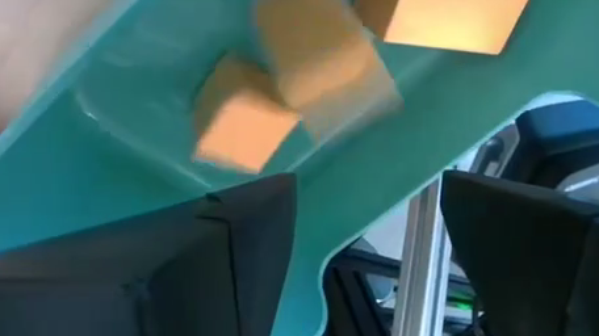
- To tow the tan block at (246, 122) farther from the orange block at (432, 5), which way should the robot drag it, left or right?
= left
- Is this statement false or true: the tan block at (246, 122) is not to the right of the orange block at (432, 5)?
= true
